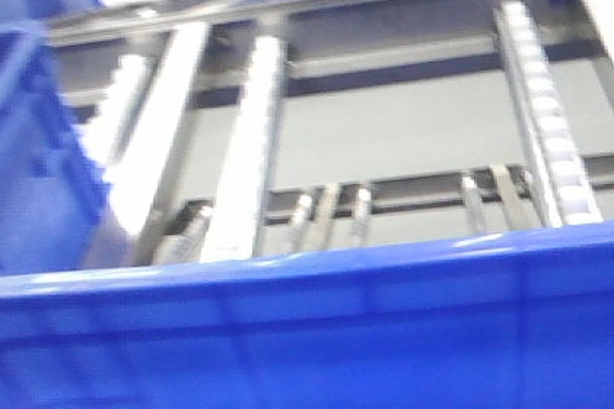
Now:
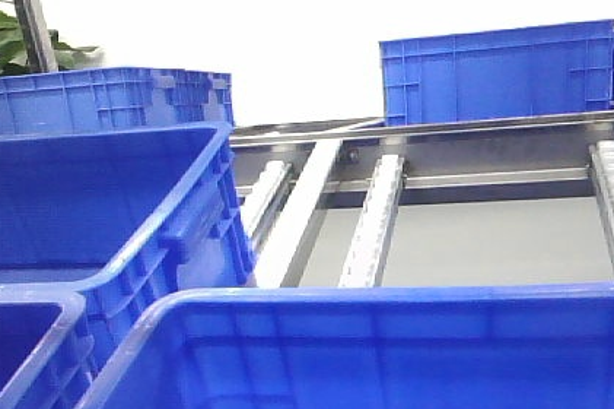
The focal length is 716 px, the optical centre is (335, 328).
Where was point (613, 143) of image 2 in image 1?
[520, 5]
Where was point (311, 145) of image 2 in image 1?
[173, 33]
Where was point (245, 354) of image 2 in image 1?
[67, 355]
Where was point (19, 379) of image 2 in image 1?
out of view
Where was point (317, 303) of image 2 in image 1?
[142, 289]
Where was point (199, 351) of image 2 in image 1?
[5, 356]
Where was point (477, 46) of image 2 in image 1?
out of view
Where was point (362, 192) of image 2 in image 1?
[240, 86]
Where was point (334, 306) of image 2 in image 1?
[167, 291]
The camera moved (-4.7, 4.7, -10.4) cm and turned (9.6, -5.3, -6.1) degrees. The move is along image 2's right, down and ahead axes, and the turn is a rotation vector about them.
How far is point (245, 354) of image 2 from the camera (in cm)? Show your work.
Match in image 1: (67, 355)
Lens distortion: small
Corrected for the turn = (67, 355) rotated by (-9.6, 5.3, 6.1) degrees = (129, 449)
Disparity in x = 129 - 245 = -116 px
Pixels from centre = 129 - 335 = -206 px
Depth = (focal length * move right - pixels from centre * move ahead) / disparity = (716 * (-4.7) - (-206) * (-10.4)) / (-116) = (-3365.2 - 2142.4) / (-116) = -5507.6 / (-116) = 47.5 cm
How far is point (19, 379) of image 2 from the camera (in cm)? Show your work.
Match in image 1: out of view, so can't triangulate
Depth by eye ~ 41.3 cm
